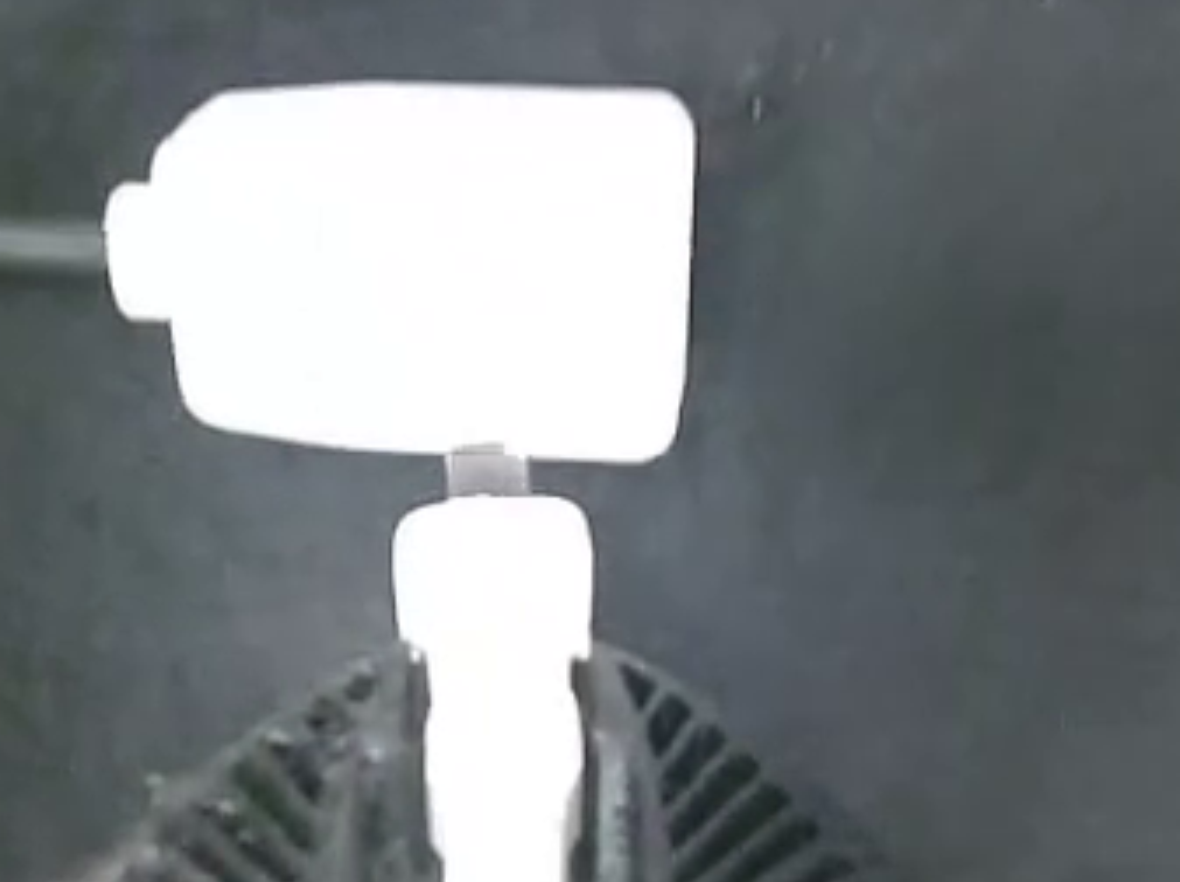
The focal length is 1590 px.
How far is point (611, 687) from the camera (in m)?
0.124
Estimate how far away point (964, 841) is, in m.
0.201
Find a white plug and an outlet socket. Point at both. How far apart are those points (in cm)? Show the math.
White plug: pixel (491, 827), depth ~ 11.4 cm
Outlet socket: pixel (425, 267), depth ~ 14.6 cm
Offset in the image plane ~ 4.6 cm
Depth offset = 14.6 - 11.4 = 3.2 cm
Straight-line distance = sqrt(offset in the image plane**2 + depth offset**2) = sqrt(4.6**2 + 3.2**2) = 5.6 cm
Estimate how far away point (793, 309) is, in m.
0.167
